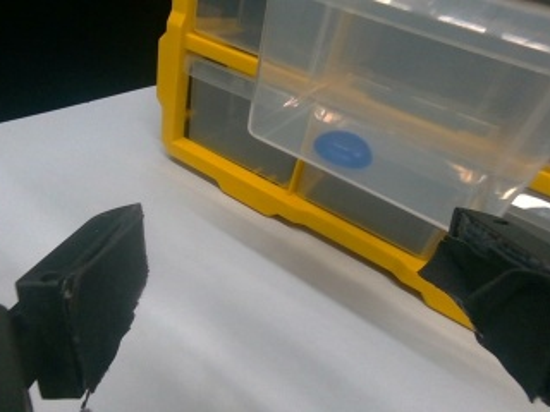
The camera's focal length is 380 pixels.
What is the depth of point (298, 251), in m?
0.294
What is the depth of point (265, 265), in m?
0.276
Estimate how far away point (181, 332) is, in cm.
22.0
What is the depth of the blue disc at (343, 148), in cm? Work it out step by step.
True span ≈ 2.7 cm
Opposite edges: (315, 139), (372, 158)
Apparent span = √((372 − 315)² + (158 − 139)²) = 60 px
Distance from the camera = focal length × true span / apparent span = 380 × 2.7 / 60 = 17.1 cm
